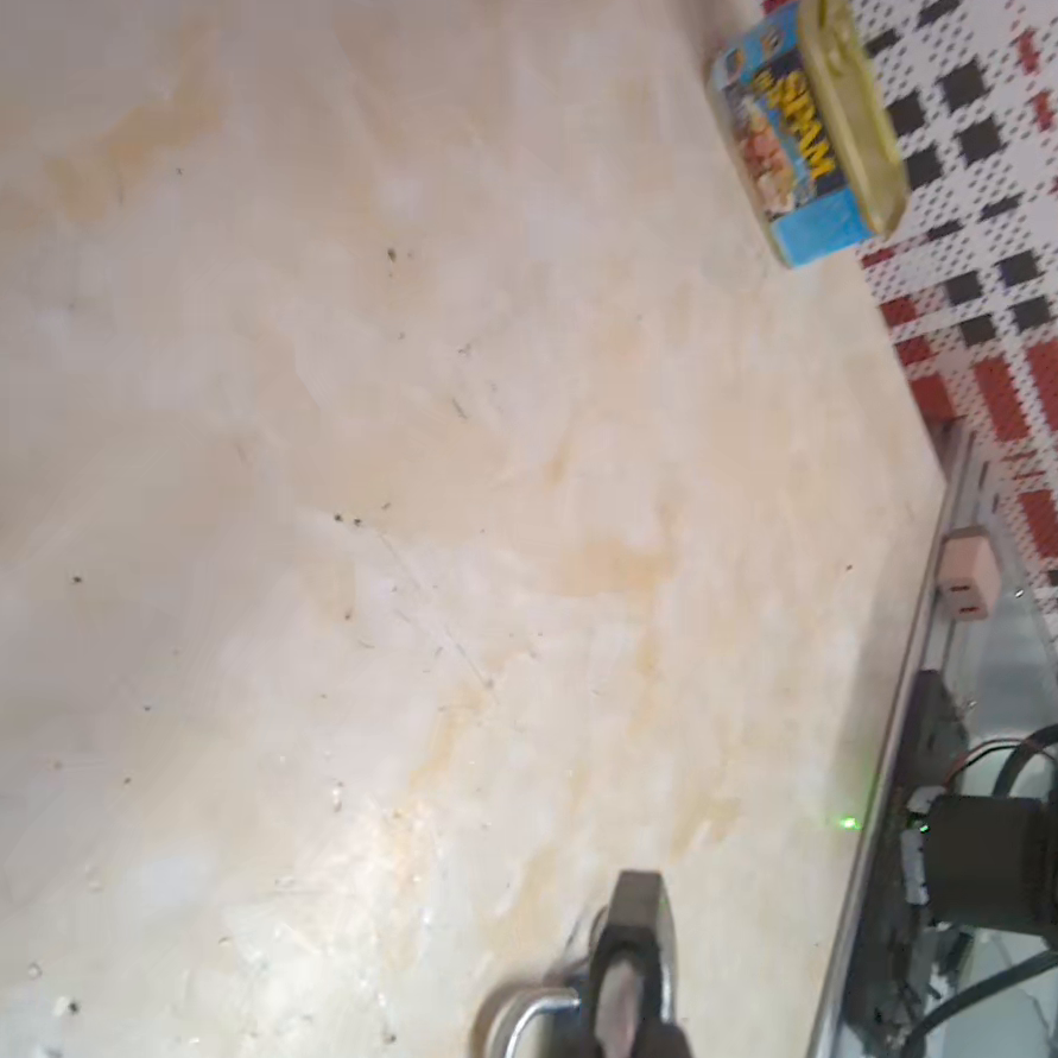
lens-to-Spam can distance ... 334 mm
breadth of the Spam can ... 66 mm
